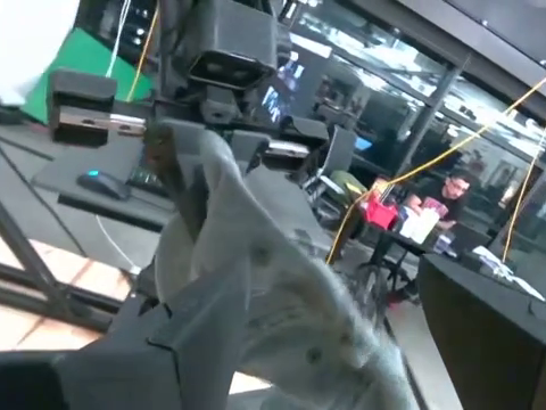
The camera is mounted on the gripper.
What's the camera depth reading for the person located at (451, 194)?
9.2 ft
What's the camera depth reading for the point at (405, 303)?
10.5 ft
What's the camera depth reading for the point at (30, 108)?
10.0 ft
What's the camera depth reading for the point at (367, 131)?
11.8 ft
What's the camera depth reading for the point at (41, 292)?
2.3 ft
